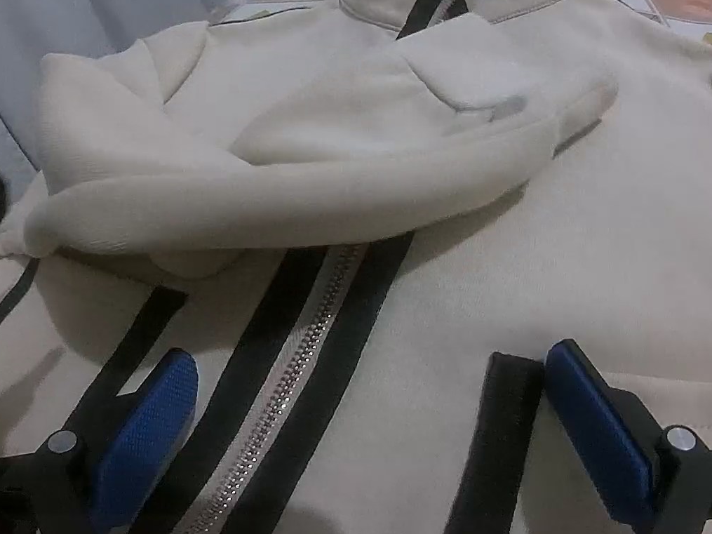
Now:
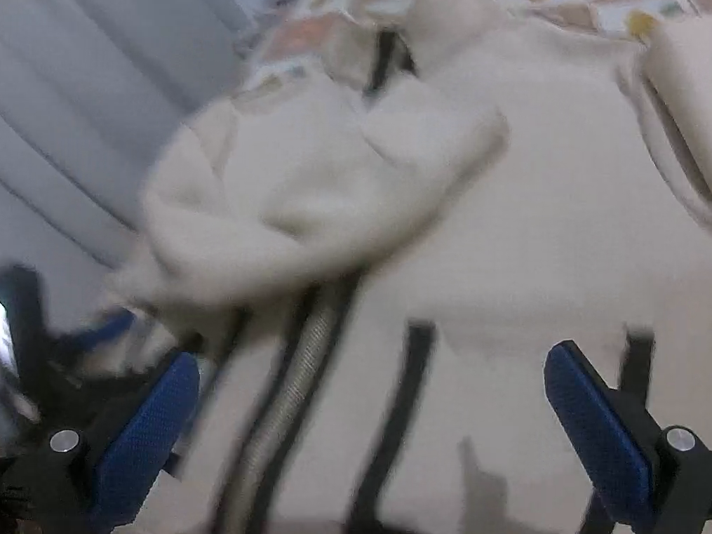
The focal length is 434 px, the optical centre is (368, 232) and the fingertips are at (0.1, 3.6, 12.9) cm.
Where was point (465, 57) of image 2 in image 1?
[537, 20]
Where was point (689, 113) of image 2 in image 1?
out of view
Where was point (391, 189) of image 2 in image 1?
[452, 135]
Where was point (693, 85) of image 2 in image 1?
out of view
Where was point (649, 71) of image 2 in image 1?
out of view
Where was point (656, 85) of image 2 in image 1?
out of view
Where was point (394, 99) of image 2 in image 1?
[453, 34]
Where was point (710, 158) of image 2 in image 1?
out of view
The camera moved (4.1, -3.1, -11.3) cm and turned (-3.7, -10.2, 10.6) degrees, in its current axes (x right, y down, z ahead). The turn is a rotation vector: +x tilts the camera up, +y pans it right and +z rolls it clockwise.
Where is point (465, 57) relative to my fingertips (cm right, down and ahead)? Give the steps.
Same point in image 1: (537, 20)
Lens distortion: too large to triangulate
Depth ≈ 31.7 cm
Right of the camera ≈ 7.7 cm
Down from the camera ≈ -13.9 cm
Offset = (right, down, depth) - fingertips = (7.7, -13.9, 31.7) - (0.1, 3.6, 12.9) = (7.6, -17.5, 18.8) cm
Would closing now pinch that exact spot? no
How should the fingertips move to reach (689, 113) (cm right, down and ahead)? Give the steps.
Same point in image 1: out of view, so can't triangulate
Depth ≈ 18.9 cm
Right of the camera ≈ 18.2 cm
Down from the camera ≈ -6.8 cm
Offset = (right, down, depth) - fingertips = (18.2, -6.8, 18.9) - (0.1, 3.6, 12.9) = (18.1, -10.4, 6.0) cm
Would closing now pinch that exact spot? no
